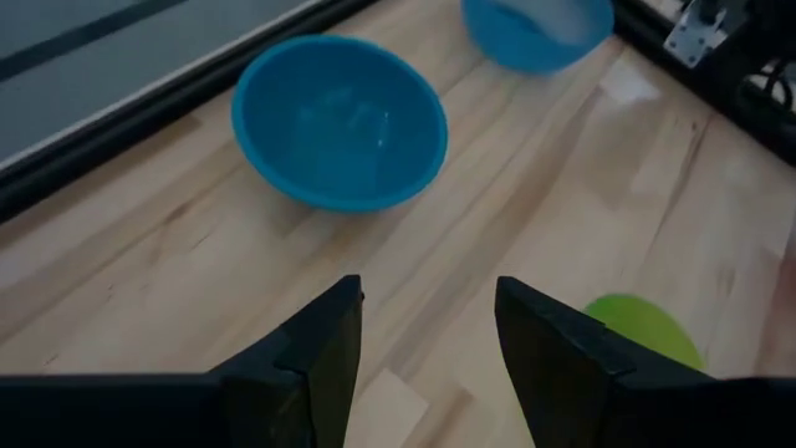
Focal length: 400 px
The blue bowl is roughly 15.2 cm across.
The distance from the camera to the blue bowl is 34.1 cm.
